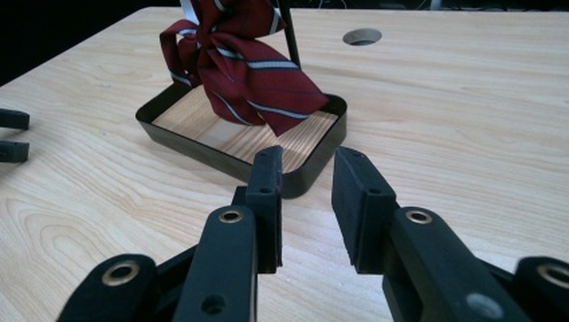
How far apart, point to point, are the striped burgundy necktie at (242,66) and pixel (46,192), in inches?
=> 9.4
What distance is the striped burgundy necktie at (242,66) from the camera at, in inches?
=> 8.3
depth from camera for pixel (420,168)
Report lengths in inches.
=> 8.7
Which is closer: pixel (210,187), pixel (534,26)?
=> pixel (210,187)
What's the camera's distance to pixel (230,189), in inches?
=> 9.5
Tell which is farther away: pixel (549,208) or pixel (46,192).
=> pixel (46,192)
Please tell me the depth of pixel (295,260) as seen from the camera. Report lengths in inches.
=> 7.5
